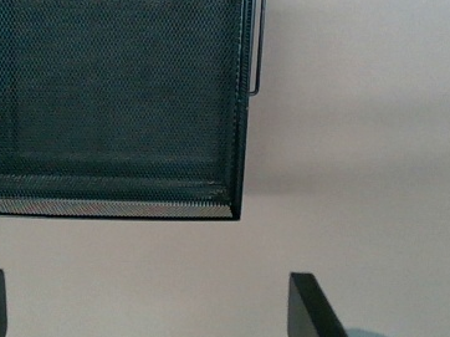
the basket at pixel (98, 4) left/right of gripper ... Left
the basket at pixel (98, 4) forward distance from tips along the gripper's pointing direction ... 37 cm
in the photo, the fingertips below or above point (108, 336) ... Above
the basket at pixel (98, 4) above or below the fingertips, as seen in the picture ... Above
